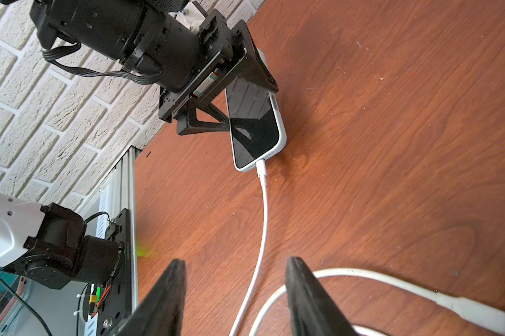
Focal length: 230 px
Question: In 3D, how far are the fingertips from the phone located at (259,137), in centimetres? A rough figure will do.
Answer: approx. 18 cm

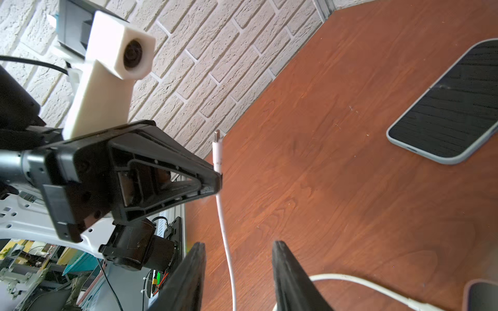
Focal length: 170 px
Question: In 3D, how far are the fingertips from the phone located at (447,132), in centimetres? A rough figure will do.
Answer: approx. 25 cm

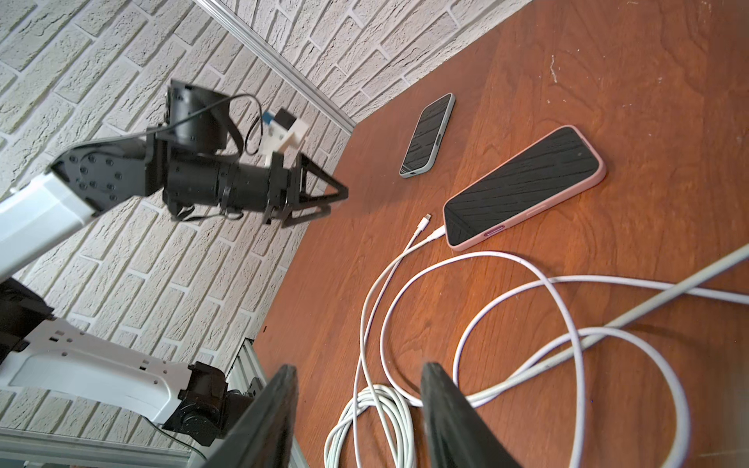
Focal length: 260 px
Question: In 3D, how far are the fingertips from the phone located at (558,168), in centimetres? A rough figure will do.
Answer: approx. 26 cm

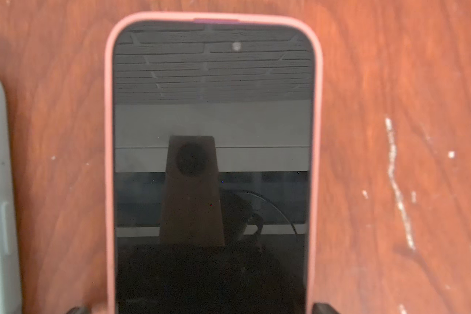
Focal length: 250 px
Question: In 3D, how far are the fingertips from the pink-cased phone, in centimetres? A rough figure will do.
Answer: approx. 10 cm

